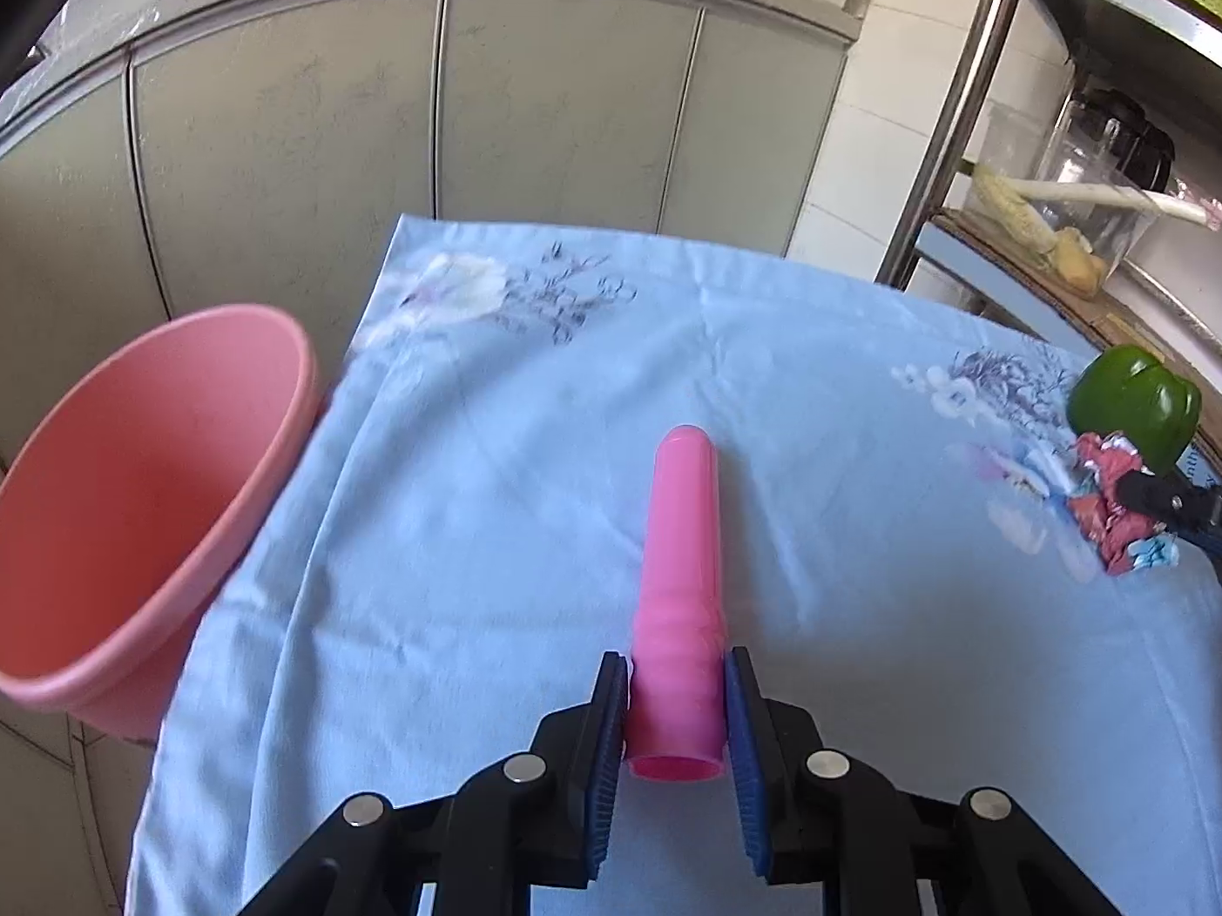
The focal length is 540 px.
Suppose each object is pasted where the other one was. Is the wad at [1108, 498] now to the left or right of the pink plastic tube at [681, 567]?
Left
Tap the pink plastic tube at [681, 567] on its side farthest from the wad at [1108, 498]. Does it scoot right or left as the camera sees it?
Right
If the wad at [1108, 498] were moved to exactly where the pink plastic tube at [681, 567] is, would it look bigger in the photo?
Yes
